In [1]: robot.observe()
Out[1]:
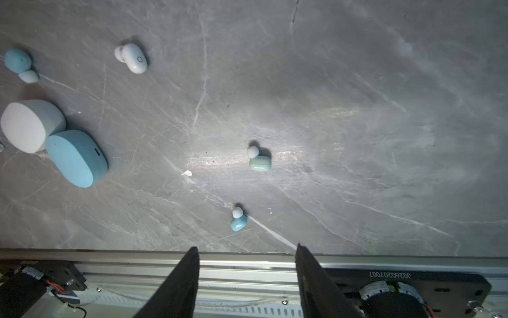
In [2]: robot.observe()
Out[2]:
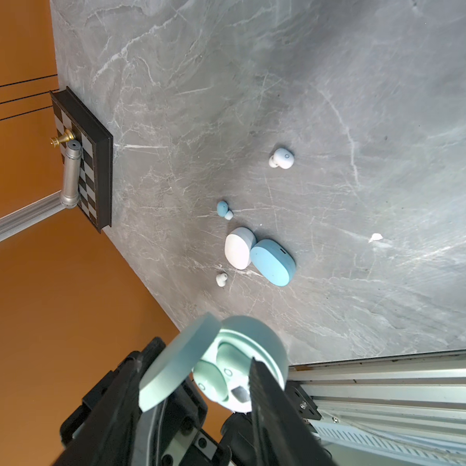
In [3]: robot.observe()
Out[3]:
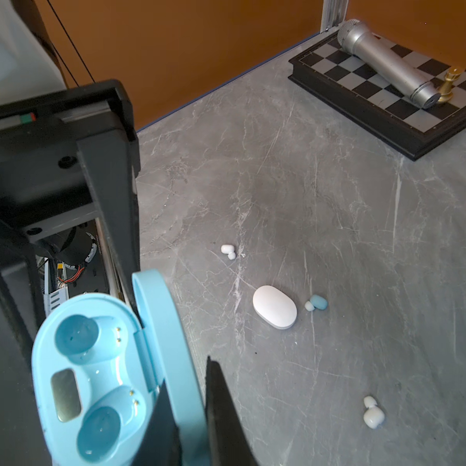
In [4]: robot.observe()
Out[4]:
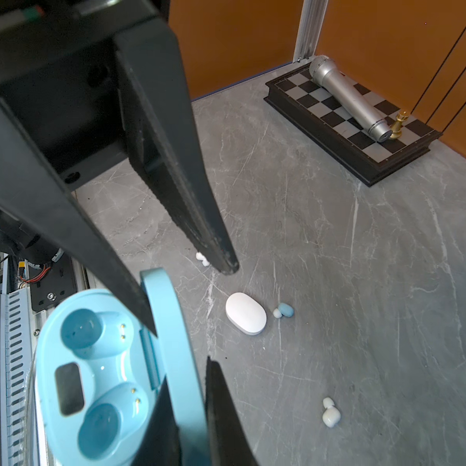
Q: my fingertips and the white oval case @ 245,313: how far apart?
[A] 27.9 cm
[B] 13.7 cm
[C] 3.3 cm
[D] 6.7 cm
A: A
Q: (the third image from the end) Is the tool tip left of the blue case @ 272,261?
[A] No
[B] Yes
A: B
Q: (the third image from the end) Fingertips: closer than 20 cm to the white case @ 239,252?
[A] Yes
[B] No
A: B
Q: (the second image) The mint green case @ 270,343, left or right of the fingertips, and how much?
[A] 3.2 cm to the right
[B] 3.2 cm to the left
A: A
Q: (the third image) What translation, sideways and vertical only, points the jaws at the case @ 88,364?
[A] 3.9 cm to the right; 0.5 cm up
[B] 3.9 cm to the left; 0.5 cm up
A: B
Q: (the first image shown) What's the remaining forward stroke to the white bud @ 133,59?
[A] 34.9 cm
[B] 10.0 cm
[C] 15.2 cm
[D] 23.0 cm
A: B
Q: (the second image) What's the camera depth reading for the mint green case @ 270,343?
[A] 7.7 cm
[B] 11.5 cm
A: B
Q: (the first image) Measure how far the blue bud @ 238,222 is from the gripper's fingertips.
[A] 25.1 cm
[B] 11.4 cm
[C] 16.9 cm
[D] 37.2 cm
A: B
